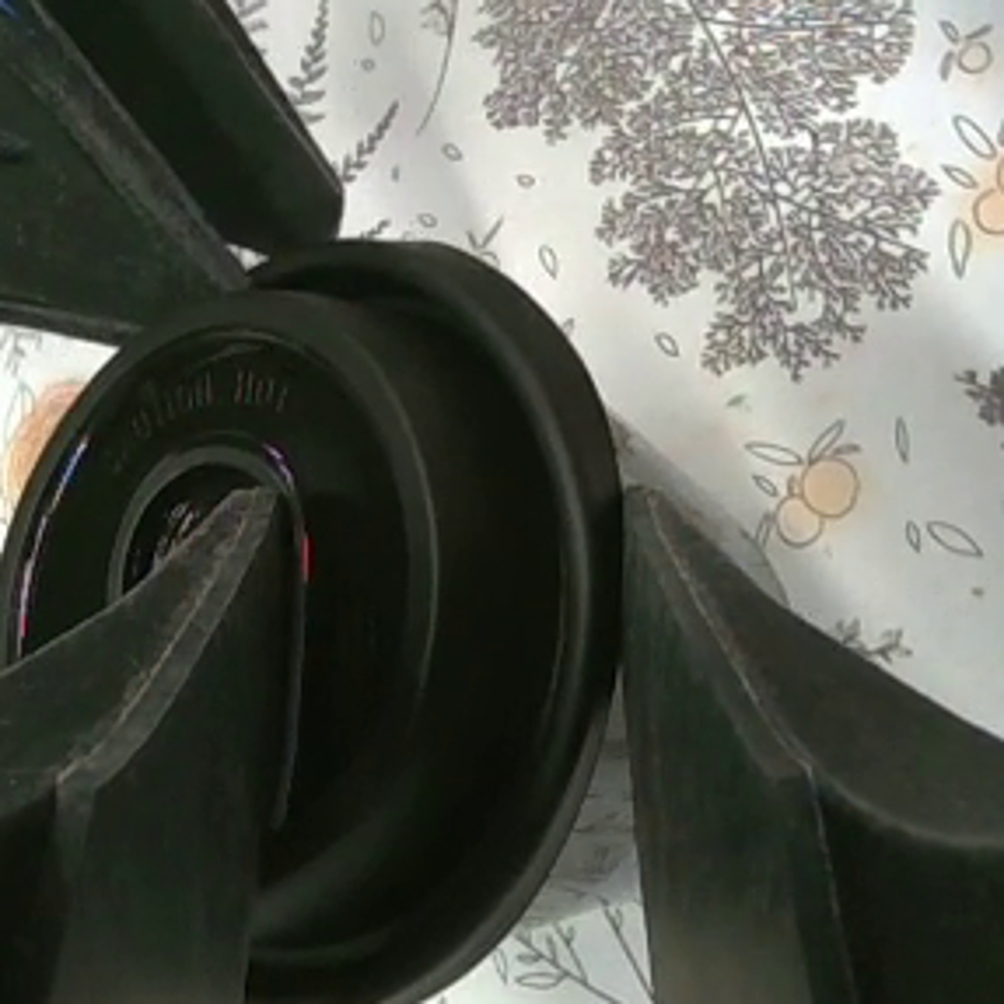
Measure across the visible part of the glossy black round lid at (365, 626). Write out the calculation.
Actual size ~ 7.6 cm
Endpoints: (143, 329), (547, 870)
Apparent size = sqrt((547 - 143)**2 + (870 - 329)**2) = 675 px
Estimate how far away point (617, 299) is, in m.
0.260
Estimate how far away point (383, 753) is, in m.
0.130
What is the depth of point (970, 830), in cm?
6.4
